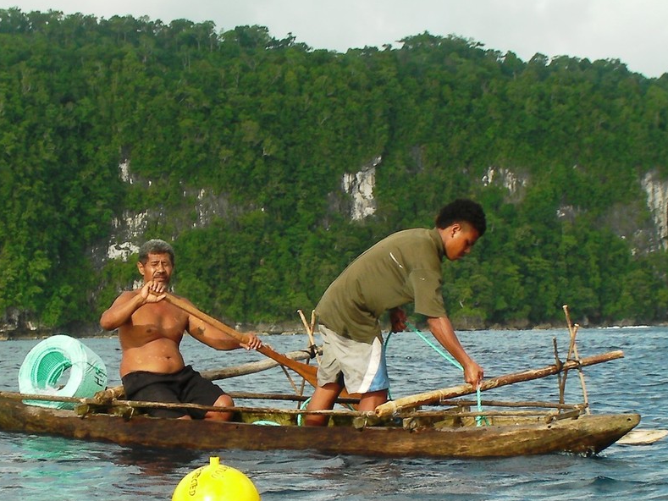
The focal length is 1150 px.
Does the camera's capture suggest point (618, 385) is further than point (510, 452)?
Yes

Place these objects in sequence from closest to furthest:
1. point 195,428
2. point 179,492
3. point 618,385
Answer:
point 179,492, point 195,428, point 618,385

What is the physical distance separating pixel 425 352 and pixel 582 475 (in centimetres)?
3184

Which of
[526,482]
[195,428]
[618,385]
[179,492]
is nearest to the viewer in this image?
[179,492]

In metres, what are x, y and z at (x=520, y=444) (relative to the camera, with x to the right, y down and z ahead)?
(1.58, 1.65, 9.77)

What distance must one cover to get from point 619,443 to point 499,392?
951 cm

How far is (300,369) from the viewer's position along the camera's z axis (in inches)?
441

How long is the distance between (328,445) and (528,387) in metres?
10.1

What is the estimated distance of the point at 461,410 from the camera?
11.3 meters

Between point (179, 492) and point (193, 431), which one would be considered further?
point (193, 431)

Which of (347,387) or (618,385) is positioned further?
(618,385)

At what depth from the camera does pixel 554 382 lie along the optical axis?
20551mm

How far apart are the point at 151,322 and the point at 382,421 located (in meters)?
2.43

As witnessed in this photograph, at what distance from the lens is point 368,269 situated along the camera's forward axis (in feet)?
31.4

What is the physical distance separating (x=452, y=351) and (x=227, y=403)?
2.82 metres

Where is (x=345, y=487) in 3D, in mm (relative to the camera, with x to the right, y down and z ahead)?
(83, 1792, 8665)

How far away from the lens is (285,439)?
10252 mm

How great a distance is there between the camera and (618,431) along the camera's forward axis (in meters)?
9.56

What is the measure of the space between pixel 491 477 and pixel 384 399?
1374 mm

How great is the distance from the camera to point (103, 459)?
10.2 meters

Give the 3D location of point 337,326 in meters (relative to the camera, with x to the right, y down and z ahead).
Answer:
(0.03, 0.65, 9.76)

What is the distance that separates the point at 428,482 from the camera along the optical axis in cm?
884

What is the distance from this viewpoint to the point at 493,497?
829cm
